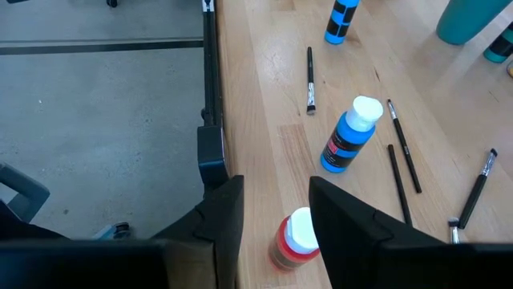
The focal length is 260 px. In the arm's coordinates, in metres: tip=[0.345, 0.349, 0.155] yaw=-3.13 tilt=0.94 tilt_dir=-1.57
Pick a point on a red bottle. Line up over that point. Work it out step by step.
Red bottle: at (294, 238)
Going straight down, the gripper lands at: (264, 258)
Gap right in the image ≈ 0.015 m
Gap up in the image ≈ -0.004 m
Image right, in the arm's axes = (cos(yaw), sin(yaw)) = (cos(-3.13), sin(-3.13)) = (-1.000, -0.012)
Image up, in the arm's axes = (-sin(yaw), cos(yaw)) = (0.012, -1.000)
Move = gap right · image right + gap up · image up = 0.015 · (-1.000, -0.012) + (-0.004) · (0.012, -1.000) = (-0.015, 0.004) m
New position = tip + move = (0.345, 0.349) + (-0.015, 0.004) = (0.330, 0.353) m
Distance to move = √((-0.015)² + 0.004²) = 0.016 m
Lined up before moving (within 0.02 m)? 0.016 < 0.02, so yes
